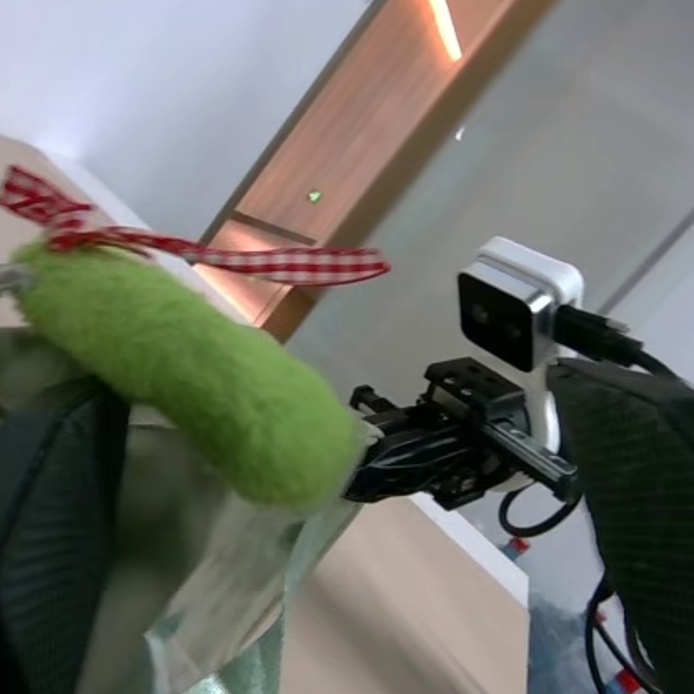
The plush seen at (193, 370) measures 1.6 centimetres across.
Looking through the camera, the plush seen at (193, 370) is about 8.2 centimetres away.
